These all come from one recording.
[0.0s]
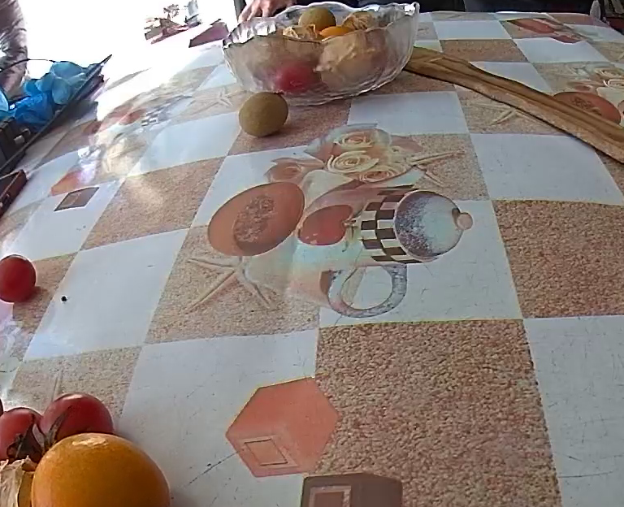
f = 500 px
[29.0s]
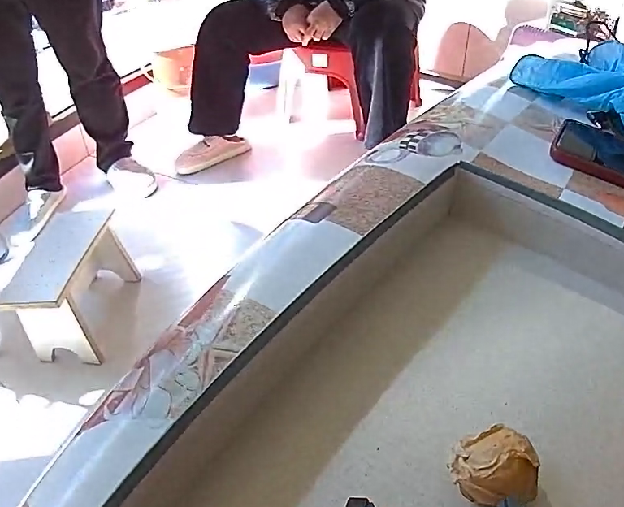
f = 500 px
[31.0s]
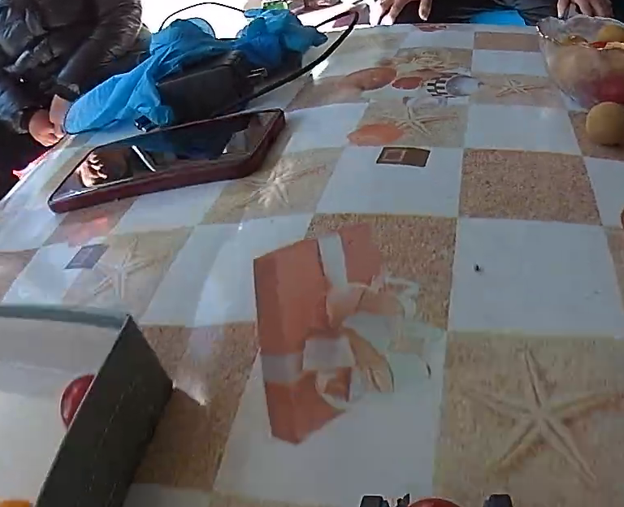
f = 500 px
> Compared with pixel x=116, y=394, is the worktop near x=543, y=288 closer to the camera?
No
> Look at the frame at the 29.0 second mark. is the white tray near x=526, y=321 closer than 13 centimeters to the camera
No
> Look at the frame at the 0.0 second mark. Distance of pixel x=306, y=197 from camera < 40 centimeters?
Yes
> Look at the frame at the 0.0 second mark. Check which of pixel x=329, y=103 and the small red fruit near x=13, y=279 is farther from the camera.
The more distant is pixel x=329, y=103.
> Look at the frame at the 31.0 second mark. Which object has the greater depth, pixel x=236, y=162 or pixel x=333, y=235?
I'd go with pixel x=236, y=162.
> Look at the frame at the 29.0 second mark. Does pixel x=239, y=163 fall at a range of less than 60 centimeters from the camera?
No
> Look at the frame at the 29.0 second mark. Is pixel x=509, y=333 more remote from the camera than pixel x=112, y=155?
No
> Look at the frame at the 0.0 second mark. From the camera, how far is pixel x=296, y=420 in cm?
It's 13.0 centimeters away.
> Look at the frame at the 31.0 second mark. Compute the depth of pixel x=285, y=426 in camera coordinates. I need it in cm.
Pixel x=285, y=426 sits about 14.4 centimeters away.
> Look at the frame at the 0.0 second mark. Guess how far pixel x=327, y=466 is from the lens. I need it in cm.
I'd say 11.8 centimeters.
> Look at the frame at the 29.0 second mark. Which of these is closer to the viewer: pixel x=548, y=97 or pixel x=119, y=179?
Pixel x=548, y=97, by the look of it.
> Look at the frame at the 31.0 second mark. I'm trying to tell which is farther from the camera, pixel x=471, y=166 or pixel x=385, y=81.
That's pixel x=385, y=81.
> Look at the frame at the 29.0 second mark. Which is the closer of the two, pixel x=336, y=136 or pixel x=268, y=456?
Pixel x=268, y=456 is nearer.
